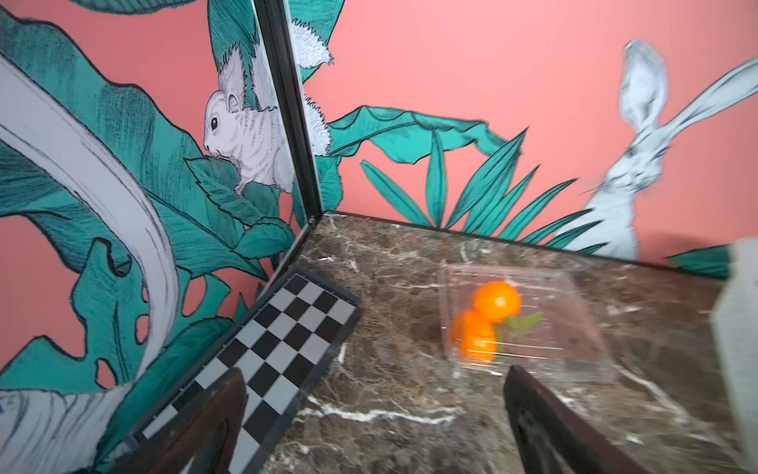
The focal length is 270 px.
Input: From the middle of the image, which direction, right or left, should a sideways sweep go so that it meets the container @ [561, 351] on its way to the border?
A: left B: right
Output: B
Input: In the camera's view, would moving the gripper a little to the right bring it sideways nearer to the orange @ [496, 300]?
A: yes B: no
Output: A
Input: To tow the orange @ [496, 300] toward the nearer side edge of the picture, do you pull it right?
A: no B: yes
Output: B
